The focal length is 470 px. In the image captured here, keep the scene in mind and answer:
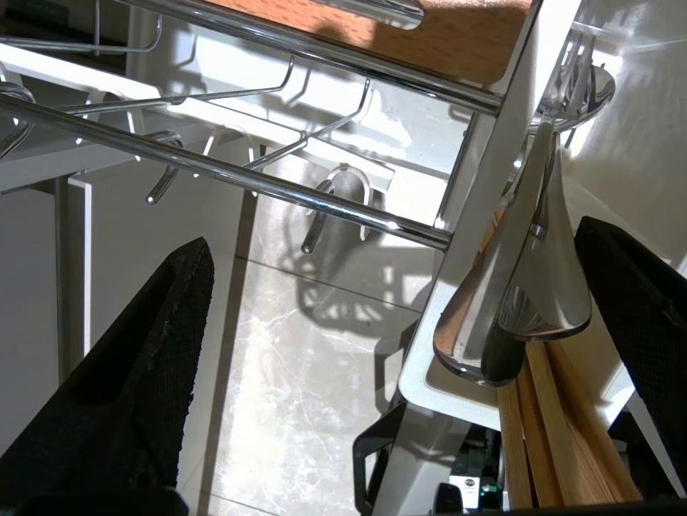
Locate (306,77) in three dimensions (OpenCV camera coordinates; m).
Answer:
(-0.046, -0.222, 0.573)

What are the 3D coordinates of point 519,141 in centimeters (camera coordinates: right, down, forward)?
(5.2, -3.5, 13.5)

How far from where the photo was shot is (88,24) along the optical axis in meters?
0.542

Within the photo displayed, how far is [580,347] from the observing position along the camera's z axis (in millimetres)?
173

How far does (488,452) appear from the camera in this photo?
0.621 m

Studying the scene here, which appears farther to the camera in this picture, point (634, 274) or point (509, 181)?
point (509, 181)

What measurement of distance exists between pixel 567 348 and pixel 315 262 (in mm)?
658

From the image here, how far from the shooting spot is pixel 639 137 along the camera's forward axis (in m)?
0.187

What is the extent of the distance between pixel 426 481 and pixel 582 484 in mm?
533

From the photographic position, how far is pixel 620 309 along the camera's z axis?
0.332ft

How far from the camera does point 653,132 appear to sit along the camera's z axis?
17.6cm

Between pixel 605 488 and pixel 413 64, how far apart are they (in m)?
0.142

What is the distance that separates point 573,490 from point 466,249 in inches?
3.16

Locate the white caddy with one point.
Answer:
[665,142]

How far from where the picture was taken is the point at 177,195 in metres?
0.508

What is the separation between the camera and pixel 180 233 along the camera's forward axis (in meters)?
0.538
